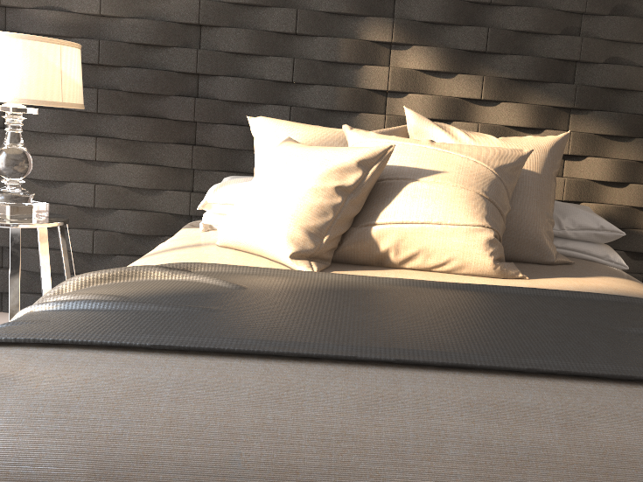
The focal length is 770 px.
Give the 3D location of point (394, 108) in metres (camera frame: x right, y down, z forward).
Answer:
(0.32, -0.57, 3.28)

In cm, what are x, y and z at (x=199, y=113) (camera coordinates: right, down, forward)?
(-51, -54, 329)

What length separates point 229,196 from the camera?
289 cm

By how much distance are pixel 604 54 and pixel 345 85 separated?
1112mm

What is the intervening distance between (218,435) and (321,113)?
2.21 m

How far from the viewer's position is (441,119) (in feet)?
10.6

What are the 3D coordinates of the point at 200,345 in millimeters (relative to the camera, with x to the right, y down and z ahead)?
(-222, 194, 1448)

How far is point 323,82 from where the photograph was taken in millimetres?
3272

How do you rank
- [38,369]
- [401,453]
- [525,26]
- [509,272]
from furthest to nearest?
[525,26] → [509,272] → [38,369] → [401,453]

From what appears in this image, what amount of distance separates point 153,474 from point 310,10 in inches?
95.5

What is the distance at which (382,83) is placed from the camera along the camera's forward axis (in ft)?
10.6

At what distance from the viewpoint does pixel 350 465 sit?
1.22 meters

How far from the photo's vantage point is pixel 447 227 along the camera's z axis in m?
2.24

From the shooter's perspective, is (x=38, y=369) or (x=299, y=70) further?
(x=299, y=70)

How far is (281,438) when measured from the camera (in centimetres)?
125

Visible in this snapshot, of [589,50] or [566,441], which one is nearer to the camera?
[566,441]

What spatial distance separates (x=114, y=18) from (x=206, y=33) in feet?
1.24

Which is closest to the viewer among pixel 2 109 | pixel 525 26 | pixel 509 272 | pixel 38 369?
pixel 38 369

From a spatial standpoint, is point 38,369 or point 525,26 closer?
point 38,369

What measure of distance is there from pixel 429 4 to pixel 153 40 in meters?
1.15

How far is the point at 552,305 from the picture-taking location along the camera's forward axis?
186cm

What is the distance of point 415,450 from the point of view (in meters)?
1.24

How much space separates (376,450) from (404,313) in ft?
1.64
